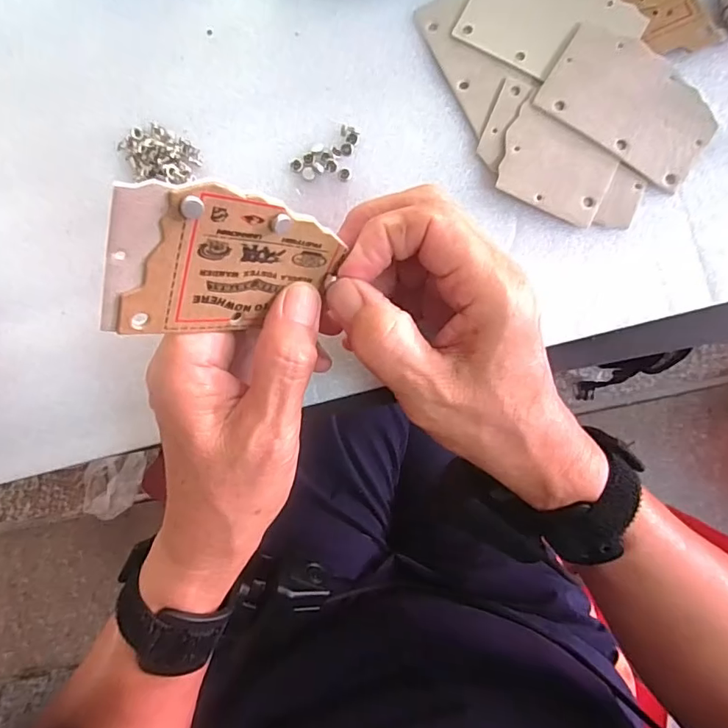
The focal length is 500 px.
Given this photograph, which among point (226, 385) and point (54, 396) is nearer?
point (226, 385)

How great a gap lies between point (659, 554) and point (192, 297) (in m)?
0.226

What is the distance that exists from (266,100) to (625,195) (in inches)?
7.54

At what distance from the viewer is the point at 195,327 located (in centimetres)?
18.1

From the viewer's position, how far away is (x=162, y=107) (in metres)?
0.269

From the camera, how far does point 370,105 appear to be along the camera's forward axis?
0.267 meters

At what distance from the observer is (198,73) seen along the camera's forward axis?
27.2cm

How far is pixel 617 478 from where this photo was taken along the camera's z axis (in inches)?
8.52

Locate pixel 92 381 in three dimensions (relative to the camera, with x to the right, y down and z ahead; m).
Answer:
(-0.144, 0.009, 0.258)

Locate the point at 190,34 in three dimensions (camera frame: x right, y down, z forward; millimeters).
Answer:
(-96, -179, 274)

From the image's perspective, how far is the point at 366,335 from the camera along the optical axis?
18.2cm

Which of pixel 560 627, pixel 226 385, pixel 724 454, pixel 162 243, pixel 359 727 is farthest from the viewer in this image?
pixel 724 454

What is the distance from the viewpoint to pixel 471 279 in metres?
0.182

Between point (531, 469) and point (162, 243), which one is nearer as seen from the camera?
point (162, 243)

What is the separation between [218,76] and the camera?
272 millimetres

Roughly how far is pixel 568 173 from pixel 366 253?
0.129 m

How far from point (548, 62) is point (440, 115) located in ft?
0.192

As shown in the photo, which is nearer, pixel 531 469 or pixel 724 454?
pixel 531 469

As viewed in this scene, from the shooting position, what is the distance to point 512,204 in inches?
10.20

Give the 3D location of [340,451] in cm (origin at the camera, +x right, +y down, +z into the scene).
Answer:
(-2.1, 7.3, 41.0)

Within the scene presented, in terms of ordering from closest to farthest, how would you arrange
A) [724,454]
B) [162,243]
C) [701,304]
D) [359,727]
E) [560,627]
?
[162,243], [701,304], [359,727], [560,627], [724,454]

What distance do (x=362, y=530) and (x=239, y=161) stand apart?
296mm

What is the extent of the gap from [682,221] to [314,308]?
194 millimetres
